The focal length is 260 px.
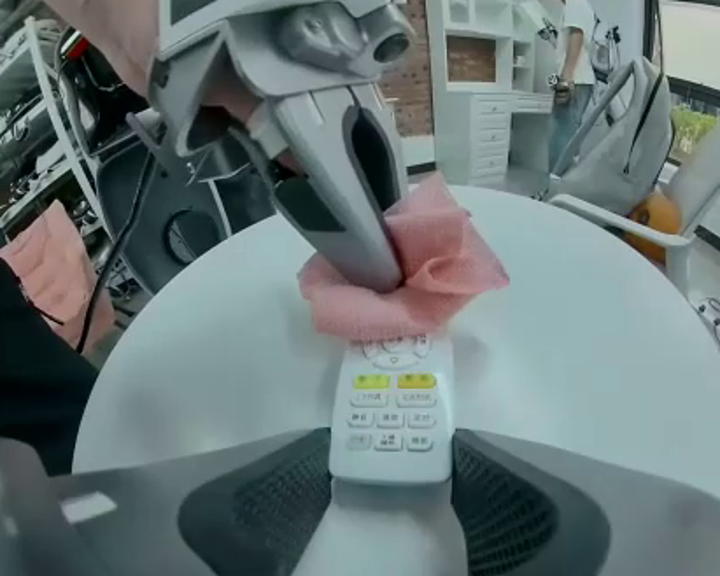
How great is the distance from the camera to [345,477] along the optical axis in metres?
0.09

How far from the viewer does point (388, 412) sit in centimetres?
10.2

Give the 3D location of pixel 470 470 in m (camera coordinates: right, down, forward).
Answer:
(0.038, 0.066, 0.079)

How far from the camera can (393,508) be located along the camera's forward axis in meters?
0.09

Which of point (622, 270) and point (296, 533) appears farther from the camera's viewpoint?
point (622, 270)

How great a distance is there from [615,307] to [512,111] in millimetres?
2314

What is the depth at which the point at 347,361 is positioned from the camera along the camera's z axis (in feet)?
0.42

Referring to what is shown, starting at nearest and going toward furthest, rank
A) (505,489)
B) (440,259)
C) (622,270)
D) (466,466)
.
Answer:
(505,489) < (466,466) < (440,259) < (622,270)

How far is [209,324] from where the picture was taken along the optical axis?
19.8cm

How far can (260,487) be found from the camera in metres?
0.06

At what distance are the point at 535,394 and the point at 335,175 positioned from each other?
0.465 ft

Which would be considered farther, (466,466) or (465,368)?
(465,368)

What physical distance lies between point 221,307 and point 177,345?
0.05m

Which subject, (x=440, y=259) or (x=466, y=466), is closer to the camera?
(x=466, y=466)

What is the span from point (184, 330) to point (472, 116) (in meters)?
2.19

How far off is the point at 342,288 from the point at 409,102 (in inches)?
100.84

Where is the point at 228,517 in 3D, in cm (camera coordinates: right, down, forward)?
(-3.2, 5.3, 4.8)

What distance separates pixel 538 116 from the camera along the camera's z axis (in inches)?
64.98

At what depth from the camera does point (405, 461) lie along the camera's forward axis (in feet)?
0.30

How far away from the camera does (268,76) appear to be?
70 mm

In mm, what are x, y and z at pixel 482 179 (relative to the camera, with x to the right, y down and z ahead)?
(1005, -926, 1997)

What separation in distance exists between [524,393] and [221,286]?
0.24m

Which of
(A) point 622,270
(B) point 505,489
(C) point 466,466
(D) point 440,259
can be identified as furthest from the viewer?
(A) point 622,270
